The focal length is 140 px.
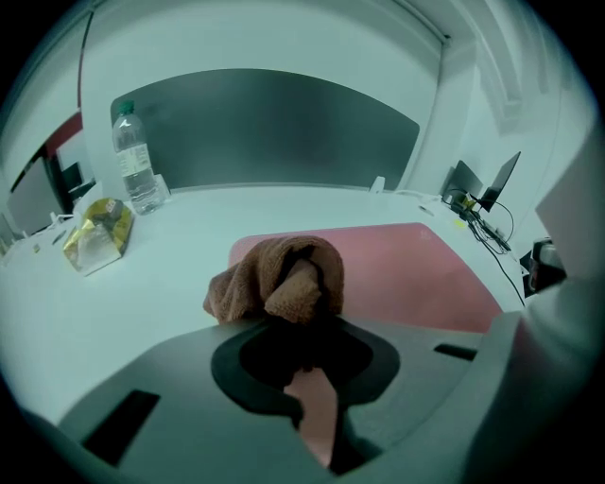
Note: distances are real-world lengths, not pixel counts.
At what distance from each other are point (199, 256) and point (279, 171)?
0.243 meters

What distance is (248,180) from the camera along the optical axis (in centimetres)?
29.5

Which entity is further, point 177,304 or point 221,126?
point 221,126

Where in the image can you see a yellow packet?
(97, 232)

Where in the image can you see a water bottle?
(135,171)

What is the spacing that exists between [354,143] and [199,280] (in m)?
0.402

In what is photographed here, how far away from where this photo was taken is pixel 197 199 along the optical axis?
25.0 centimetres

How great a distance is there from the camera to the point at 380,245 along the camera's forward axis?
0.214 meters

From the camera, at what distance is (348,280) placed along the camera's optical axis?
156 millimetres

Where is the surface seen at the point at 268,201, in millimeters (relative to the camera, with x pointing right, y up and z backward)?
(-67, 78, -273)

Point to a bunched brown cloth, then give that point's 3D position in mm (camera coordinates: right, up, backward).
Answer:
(281, 277), at (-14, -24, -91)

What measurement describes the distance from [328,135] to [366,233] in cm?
23.0

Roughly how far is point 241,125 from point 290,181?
6.34 inches

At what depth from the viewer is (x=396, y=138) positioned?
0.993 ft

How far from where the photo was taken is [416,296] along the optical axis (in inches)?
5.74

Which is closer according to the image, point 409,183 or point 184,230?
point 184,230

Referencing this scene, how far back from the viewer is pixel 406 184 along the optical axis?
0.763 metres

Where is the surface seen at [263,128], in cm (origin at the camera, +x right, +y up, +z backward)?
(-7.7, 22.0, -22.9)

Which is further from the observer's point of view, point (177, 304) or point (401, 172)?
point (401, 172)

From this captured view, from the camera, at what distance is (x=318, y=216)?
25.3 centimetres
